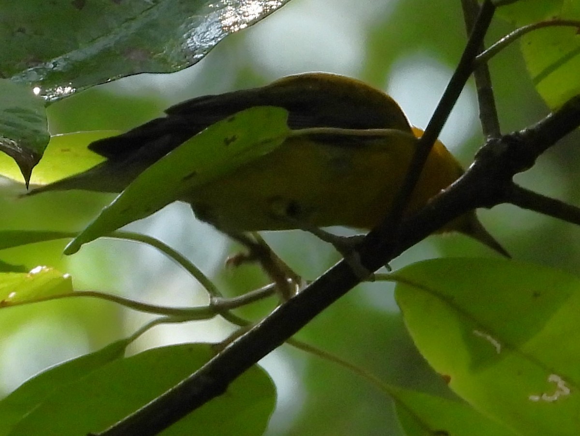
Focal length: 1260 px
I'd like to know which is nearer the camera: the yellow bird or the curved stem near (171, 256). -> The curved stem
Before I do anything, I need to know how wide the yellow bird is. -> 0.046 metres
Grasp planning: width of the curved stem near (171, 256)? -> 0.002 metres
